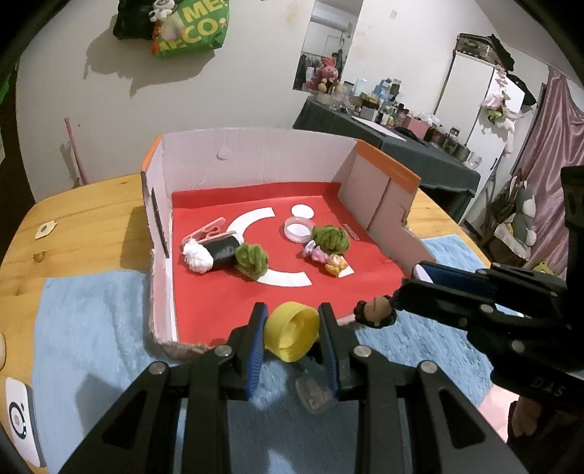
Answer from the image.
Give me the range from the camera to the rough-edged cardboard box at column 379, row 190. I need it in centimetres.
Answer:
28.6 cm.
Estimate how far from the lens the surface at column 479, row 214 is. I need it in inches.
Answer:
75.4 in.
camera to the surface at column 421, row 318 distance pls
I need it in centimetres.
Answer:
22.7 cm.
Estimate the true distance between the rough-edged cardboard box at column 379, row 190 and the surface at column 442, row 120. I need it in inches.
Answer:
71.3 in.
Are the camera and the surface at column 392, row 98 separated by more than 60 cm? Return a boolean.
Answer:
True
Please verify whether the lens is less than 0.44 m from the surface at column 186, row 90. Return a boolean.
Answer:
False
